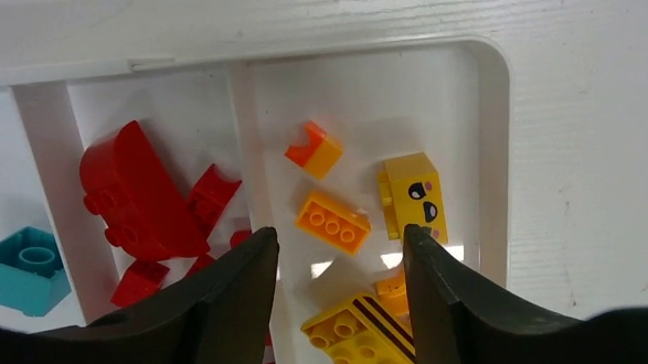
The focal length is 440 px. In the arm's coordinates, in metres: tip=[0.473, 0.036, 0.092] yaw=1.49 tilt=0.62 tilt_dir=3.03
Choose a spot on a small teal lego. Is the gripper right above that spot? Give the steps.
Small teal lego: pixel (33, 274)
Where the gripper would land: (342, 187)
Gap right in the picture ≈ -0.129 m
Gap up in the picture ≈ -0.027 m
Picture right, in the arm's axes = (cos(yaw), sin(yaw)) = (cos(1.49), sin(1.49)) = (0.081, 0.997)
Picture up, in the arm's axes = (-sin(yaw), cos(yaw)) = (-0.997, 0.081)
Move = gap right · picture right + gap up · picture up = -0.129 · (0.081, 0.997) + (-0.027) · (-0.997, 0.081) = (0.016, -0.131) m
Goal = tip + move = (0.473, 0.036) + (0.016, -0.131) = (0.489, -0.095) m
Length of the move = √(0.016² + (-0.131)²) = 0.132 m
Lined up (within 0.02 m)? 0.132 ≥ 0.02, so no
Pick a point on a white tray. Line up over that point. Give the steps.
White tray: pixel (435, 98)
Where the gripper would land: (342, 187)
Gap right in the picture ≈ 0.043 m
Gap up in the picture ≈ 0.041 m
Picture right, in the arm's axes = (cos(yaw), sin(yaw)) = (cos(1.49), sin(1.49)) = (0.081, 0.997)
Picture up, in the arm's axes = (-sin(yaw), cos(yaw)) = (-0.997, 0.081)
Move = gap right · picture right + gap up · picture up = 0.043 · (0.081, 0.997) + 0.041 · (-0.997, 0.081) = (-0.037, 0.046) m
Goal = tip + move = (0.473, 0.036) + (-0.037, 0.046) = (0.436, 0.082) m
Length of the move = √((-0.037)² + 0.046²) = 0.059 m
Already lined up (within 0.02 m)? 0.059 ≥ 0.02, so no
